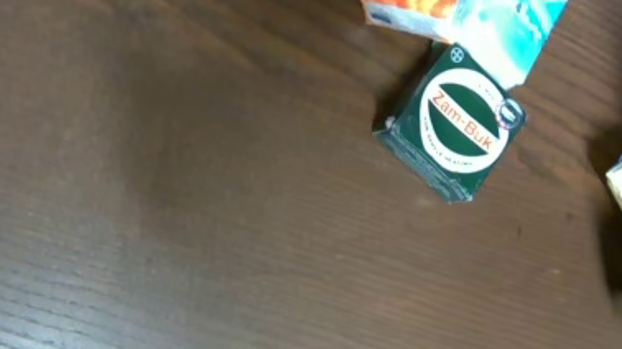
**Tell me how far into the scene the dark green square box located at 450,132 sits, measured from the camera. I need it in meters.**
around 0.284 meters

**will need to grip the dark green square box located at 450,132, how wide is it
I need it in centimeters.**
around 6.0 centimeters

